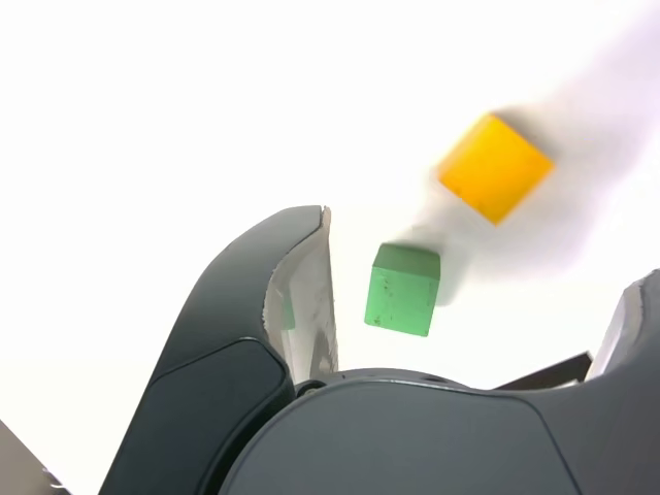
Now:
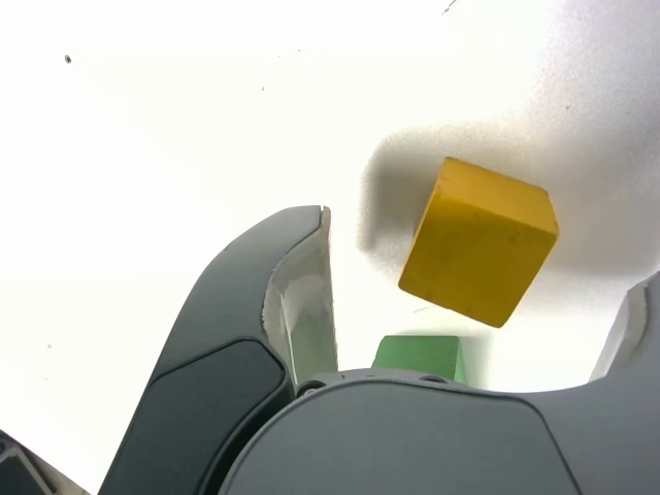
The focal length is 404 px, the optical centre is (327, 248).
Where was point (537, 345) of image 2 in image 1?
[493, 268]
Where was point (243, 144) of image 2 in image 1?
[335, 53]
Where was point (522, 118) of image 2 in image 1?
[540, 97]
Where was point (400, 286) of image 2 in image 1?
[440, 178]
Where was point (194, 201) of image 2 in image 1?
[267, 87]
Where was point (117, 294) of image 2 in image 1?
[138, 155]
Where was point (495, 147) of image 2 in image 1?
[517, 113]
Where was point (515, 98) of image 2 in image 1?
[540, 83]
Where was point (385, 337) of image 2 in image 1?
[383, 242]
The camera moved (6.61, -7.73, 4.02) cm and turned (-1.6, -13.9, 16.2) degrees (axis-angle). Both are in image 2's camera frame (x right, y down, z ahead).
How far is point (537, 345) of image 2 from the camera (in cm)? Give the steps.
Same point in image 1: (493, 268)
Lens distortion: small
Corrected for the turn = (493, 268) rotated by (1.6, 13.9, -16.2) degrees = (619, 190)
Parallax in y = 190 - 345 = -155 px
Pixels from centre = 190 - 248 = -58 px
Depth = (focal length × move down - pixels from centre × move ahead) / parallax = (404 × (-7.73) - (-58) × 4.02) / (-155) = (-3122.92 - (-233.16)) / (-155) = -2889.76 / (-155) = 18.6 cm
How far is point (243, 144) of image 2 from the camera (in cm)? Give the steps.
Same point in image 1: (335, 53)
Lens distortion: small
Corrected for the turn = (335, 53) rotated by (1.6, 13.9, -16.2) degrees = (376, 27)
Parallax in x = 376 - 243 = 133 px
Pixels from centre = 376 - 327 = 49 px
Depth = (focal length × move right - pixels from centre × move ahead) / parallax = (404 × 6.61 - 49 × 4.02) / 133 = (2670.44 - 196.98) / 133 = 2473.46 / 133 = 18.6 cm
